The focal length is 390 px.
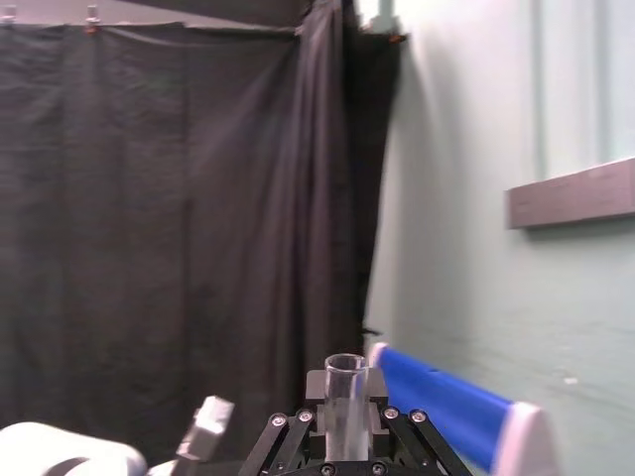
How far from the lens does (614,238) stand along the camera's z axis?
2.125 ft

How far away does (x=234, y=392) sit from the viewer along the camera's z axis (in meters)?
1.232

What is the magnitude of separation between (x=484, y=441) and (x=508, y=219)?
1.843 ft

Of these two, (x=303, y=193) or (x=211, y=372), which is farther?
(x=211, y=372)

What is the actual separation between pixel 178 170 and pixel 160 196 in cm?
10.2

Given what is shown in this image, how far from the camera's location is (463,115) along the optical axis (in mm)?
1038

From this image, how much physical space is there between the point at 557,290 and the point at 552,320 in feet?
0.201

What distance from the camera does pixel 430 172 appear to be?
1179mm

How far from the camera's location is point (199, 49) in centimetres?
127.5

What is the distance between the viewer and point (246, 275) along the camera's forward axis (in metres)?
1.264

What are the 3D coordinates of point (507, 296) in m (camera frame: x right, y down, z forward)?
(0.415, 0.116, 0.868)

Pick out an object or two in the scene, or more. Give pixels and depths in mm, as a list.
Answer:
- dark curtain (150,197): 1227 mm

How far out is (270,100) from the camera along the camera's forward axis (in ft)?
4.275

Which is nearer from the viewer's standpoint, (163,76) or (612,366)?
(612,366)

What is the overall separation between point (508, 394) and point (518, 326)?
0.153 meters

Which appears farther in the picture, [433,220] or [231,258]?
[231,258]

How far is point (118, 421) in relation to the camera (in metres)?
1.193

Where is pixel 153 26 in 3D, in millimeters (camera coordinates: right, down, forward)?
(-543, -706, 1251)
